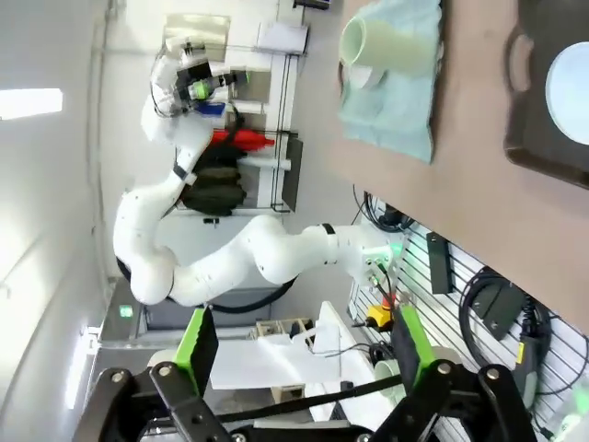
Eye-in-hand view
> How far back from the lens is the spot at pixel <215, 29>?
a: 6.35 m
b: 11.54 m
c: 3.49 m
c: 3.49 m
> depth from camera for the spot at pixel <170, 226>
a: 7.87 m
b: 4.27 m
c: 26.65 m
d: 14.48 m
b: 4.27 m
> What depth does the camera see the spot at pixel <484, 75> at?
a: 0.30 m
b: 0.43 m
b: 0.43 m
> Range to the spot at pixel <387, 162>?
a: 0.71 m
b: 0.44 m
a: 0.71 m
> please estimate depth for the spot at pixel <124, 334>
a: 1.67 m
b: 3.55 m
b: 3.55 m
